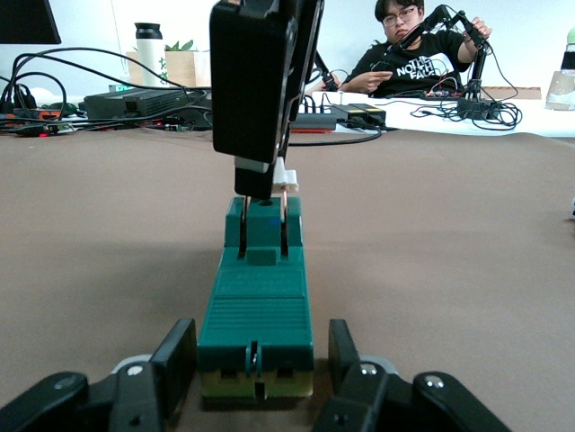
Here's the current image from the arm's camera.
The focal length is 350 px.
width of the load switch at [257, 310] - 0.042 m
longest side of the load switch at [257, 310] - 0.100 m
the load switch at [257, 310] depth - 0.142 m
